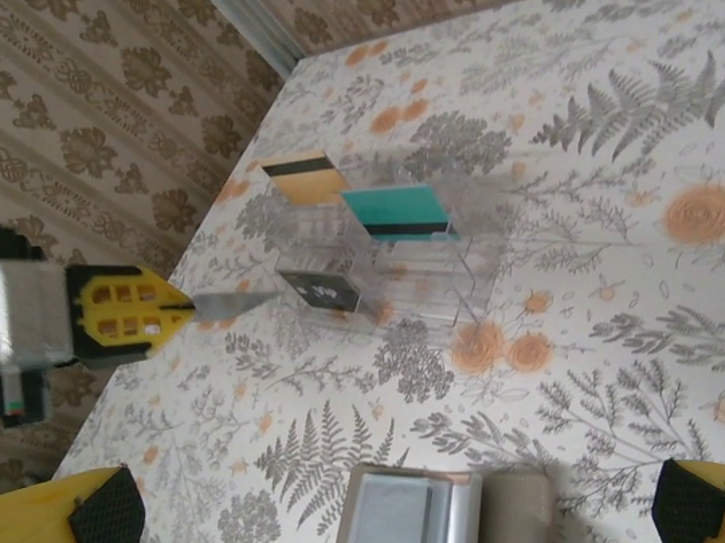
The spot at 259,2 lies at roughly 82.3 centimetres from the camera.
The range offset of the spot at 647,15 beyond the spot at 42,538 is 37.3 centimetres.
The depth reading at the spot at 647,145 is 37.7 centimetres.
